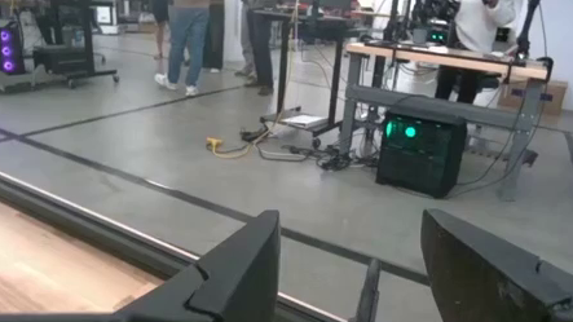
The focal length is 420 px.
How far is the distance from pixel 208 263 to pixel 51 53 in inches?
197.38

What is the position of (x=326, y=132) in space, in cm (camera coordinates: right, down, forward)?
(35.0, -24.8, 361.7)

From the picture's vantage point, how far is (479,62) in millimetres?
2415

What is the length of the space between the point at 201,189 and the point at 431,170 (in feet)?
4.692

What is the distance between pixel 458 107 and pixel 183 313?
2763 mm

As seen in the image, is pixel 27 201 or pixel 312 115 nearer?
pixel 27 201

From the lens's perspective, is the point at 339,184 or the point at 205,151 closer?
the point at 339,184

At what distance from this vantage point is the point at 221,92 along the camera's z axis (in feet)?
15.622

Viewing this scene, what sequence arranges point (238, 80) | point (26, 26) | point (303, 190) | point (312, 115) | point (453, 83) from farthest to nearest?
point (238, 80)
point (26, 26)
point (312, 115)
point (453, 83)
point (303, 190)

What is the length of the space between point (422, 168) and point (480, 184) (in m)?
0.546

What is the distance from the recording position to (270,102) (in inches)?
176.31

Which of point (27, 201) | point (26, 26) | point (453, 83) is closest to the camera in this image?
point (27, 201)

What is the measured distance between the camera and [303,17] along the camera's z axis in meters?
3.044

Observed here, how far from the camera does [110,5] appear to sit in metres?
5.089

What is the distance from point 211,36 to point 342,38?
2.242 meters

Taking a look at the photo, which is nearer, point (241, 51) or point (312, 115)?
point (312, 115)

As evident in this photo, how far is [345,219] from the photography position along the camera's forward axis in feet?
7.652

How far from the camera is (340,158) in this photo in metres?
3.065

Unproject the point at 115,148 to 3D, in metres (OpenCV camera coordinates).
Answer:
(-1.208, -0.094, 3.041)

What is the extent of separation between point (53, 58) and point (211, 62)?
5.572ft

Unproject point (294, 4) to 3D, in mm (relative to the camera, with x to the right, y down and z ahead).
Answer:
(59, -1150, 3053)

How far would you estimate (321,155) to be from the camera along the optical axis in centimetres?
318.6

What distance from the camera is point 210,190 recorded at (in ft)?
8.361
